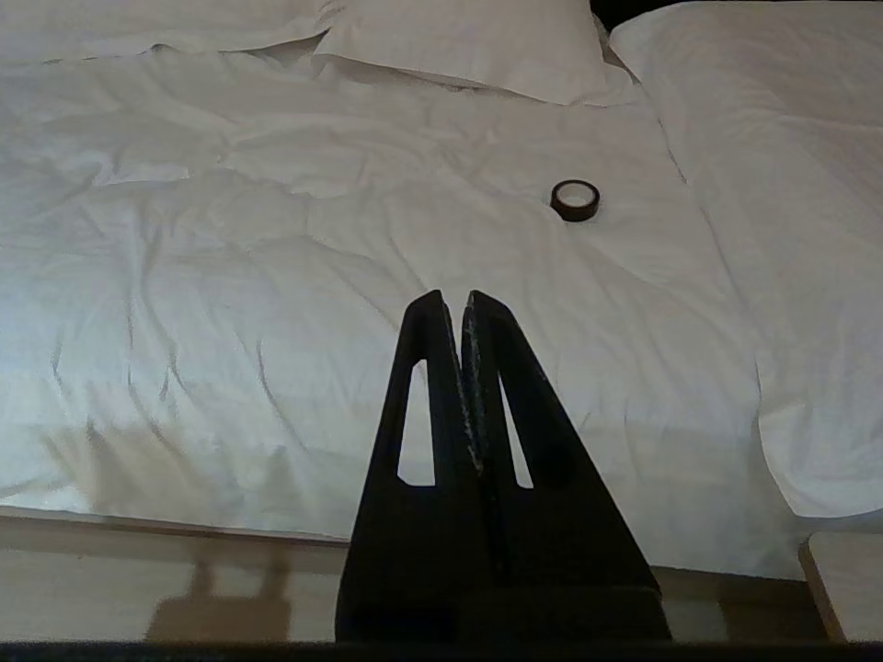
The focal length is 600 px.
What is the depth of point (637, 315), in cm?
56.1
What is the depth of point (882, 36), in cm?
79.3
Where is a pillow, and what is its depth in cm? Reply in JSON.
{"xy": [520, 47], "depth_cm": 86.1}
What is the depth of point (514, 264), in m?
0.609
